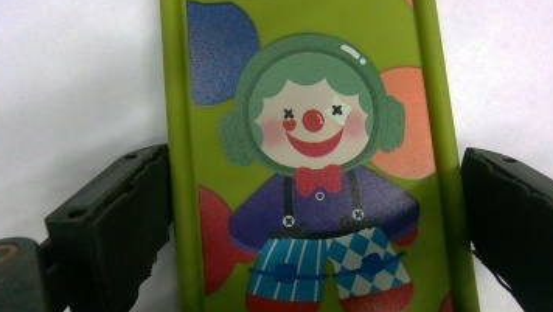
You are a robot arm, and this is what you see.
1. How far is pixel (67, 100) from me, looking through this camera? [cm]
about 10.3cm
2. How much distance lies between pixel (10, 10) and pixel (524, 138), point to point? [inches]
about 6.4in
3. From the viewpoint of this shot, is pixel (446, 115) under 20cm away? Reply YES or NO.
YES
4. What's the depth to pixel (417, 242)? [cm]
about 8.0cm
